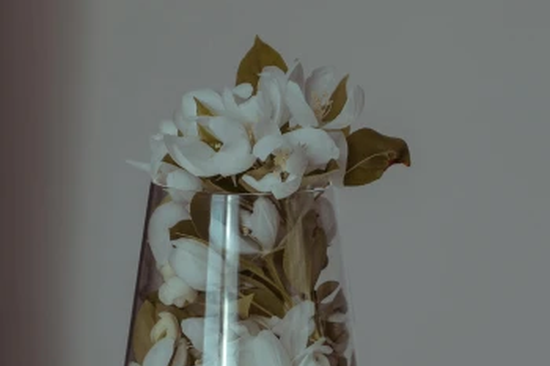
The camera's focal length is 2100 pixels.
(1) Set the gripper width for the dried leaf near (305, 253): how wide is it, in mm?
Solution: 15 millimetres.
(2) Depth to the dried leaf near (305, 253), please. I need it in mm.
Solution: 696 millimetres.
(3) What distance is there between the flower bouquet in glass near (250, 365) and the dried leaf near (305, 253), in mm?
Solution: 42 millimetres.
